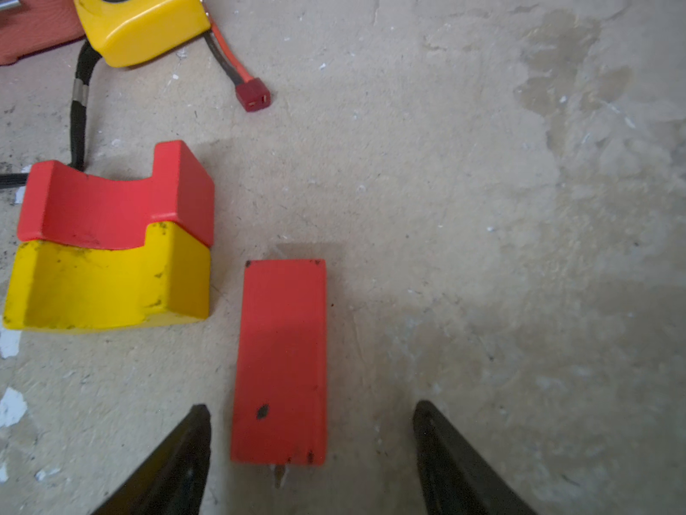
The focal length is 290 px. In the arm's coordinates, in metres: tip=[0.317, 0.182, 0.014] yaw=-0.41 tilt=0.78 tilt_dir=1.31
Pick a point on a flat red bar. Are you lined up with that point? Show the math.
Flat red bar: at (281, 356)
Spot straight below the gripper: (308, 421)
Offset right in the image ~ -0.007 m
Offset up in the image ~ 0.019 m
Image right, in the arm's axes = (cos(yaw), sin(yaw)) = (cos(-0.41), sin(-0.41)) = (0.917, -0.399)
Image up, in the arm's axes = (-sin(yaw), cos(yaw)) = (0.399, 0.917)
Move = offset right * image right + offset up * image up = -0.007 * (0.917, -0.399) + 0.019 * (0.399, 0.917) = (0.001, 0.020) m
Target = tip + move = (0.317, 0.182) + (0.001, 0.020) = (0.318, 0.202) m
Distance to move = sqrt(0.001**2 + 0.020**2) = 0.02002 m
Lined up (within 0.02 m)? 0.02002 >= 0.02, so no
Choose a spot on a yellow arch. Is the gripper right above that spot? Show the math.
Yellow arch: at (105, 281)
Spot straight below the gripper: (308, 421)
Offset right in the image ~ -0.077 m
Offset up in the image ~ 0.045 m
Image right, in the arm's axes = (cos(yaw), sin(yaw)) = (cos(-0.41), sin(-0.41)) = (0.917, -0.399)
Image up, in the arm's axes = (-sin(yaw), cos(yaw)) = (0.399, 0.917)
Move = offset right * image right + offset up * image up = -0.077 * (0.917, -0.399) + 0.045 * (0.399, 0.917) = (-0.053, 0.072) m
Target = tip + move = (0.317, 0.182) + (-0.053, 0.072) = (0.264, 0.254) m
Distance to move = sqrt((-0.053)**2 + 0.072**2) = 0.089 m
Lined up (within 0.02 m)? 0.089 >= 0.02, so no
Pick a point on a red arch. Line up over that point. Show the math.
Red arch: at (114, 201)
Spot straight below the gripper: (308, 421)
Offset right in the image ~ -0.080 m
Offset up in the image ~ 0.076 m
Image right, in the arm's axes = (cos(yaw), sin(yaw)) = (cos(-0.41), sin(-0.41)) = (0.917, -0.399)
Image up, in the arm's axes = (-sin(yaw), cos(yaw)) = (0.399, 0.917)
Move = offset right * image right + offset up * image up = -0.080 * (0.917, -0.399) + 0.076 * (0.399, 0.917) = (-0.043, 0.102) m
Target = tip + move = (0.317, 0.182) + (-0.043, 0.102) = (0.274, 0.284) m
Distance to move = sqrt((-0.043)**2 + 0.102**2) = 0.111 m
Lined up before the move (within 0.02 m)? 0.111 >= 0.02, so no
